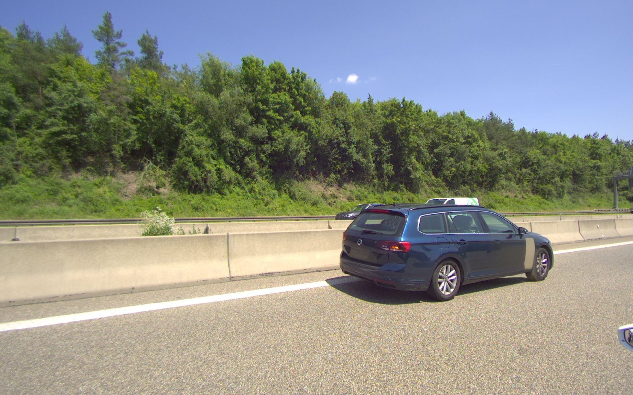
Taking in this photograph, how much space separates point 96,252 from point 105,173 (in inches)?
1182

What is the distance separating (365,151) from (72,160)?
32.9m

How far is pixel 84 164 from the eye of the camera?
97.9 ft

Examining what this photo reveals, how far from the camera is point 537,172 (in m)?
66.9

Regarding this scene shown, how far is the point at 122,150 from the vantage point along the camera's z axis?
3391cm

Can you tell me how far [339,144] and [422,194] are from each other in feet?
51.4

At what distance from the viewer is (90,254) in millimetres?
4998

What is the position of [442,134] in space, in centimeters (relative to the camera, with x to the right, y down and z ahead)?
(2123, -1087, 5583)

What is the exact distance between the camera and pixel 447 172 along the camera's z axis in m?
53.8

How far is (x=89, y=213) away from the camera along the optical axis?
24057 mm

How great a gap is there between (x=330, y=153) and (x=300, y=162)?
7.28 meters

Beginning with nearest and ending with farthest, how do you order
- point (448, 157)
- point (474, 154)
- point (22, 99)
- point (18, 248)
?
point (18, 248) < point (22, 99) < point (448, 157) < point (474, 154)

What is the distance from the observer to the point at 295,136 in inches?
1513

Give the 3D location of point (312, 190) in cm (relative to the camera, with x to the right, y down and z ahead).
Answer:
(-83, -104, 3904)

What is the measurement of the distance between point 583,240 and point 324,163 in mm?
33300

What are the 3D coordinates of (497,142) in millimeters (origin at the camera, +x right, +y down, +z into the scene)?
(34273, -10638, 62198)

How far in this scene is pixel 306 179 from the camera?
3934 centimetres

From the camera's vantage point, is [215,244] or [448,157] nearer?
[215,244]

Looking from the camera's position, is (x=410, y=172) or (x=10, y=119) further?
(x=410, y=172)

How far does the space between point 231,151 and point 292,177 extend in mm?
8354

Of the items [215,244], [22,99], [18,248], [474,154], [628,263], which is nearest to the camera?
[18,248]

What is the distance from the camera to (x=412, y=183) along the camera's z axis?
163 feet

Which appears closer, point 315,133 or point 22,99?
point 22,99
